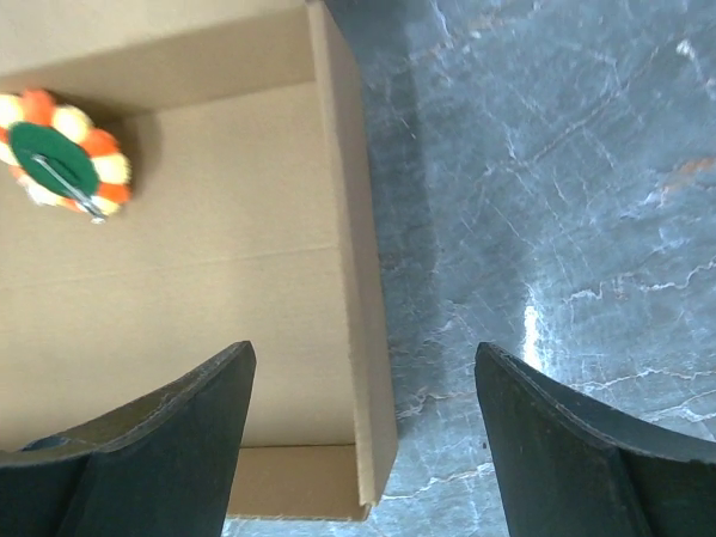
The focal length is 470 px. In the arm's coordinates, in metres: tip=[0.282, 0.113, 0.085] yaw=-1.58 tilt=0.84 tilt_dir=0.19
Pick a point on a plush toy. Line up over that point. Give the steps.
Plush toy: pixel (69, 164)
Going straight down, the gripper lands at: (376, 342)
Gap right in the image ≈ -0.150 m
Gap up in the image ≈ 0.076 m
Image right, in the arm's axes = (cos(yaw), sin(yaw)) = (cos(-1.58), sin(-1.58)) = (-0.009, -1.000)
Image up, in the arm's axes = (-sin(yaw), cos(yaw)) = (1.000, -0.009)
Move = gap right × image right + gap up × image up = -0.150 × (-0.009, -1.000) + 0.076 × (1.000, -0.009) = (0.077, 0.149) m
Goal = tip + move = (0.282, 0.113) + (0.077, 0.149) = (0.359, 0.262) m
Length of the move = √(0.077² + 0.149²) = 0.168 m
Lined up before moving (within 0.02 m)? 0.168 ≥ 0.02, so no
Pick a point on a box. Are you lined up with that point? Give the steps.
Box: pixel (230, 98)
Going straight down, the gripper lands at: (376, 342)
Gap right in the image ≈ -0.083 m
Gap up in the image ≈ 0.110 m
Image right, in the arm's axes = (cos(yaw), sin(yaw)) = (cos(-1.58), sin(-1.58)) = (-0.009, -1.000)
Image up, in the arm's axes = (-sin(yaw), cos(yaw)) = (1.000, -0.009)
Move = gap right × image right + gap up × image up = -0.083 × (-0.009, -1.000) + 0.110 × (1.000, -0.009) = (0.111, 0.082) m
Goal = tip + move = (0.282, 0.113) + (0.111, 0.082) = (0.393, 0.195) m
Length of the move = √(0.111² + 0.082²) = 0.138 m
Lined up (within 0.02 m)? 0.138 ≥ 0.02, so no
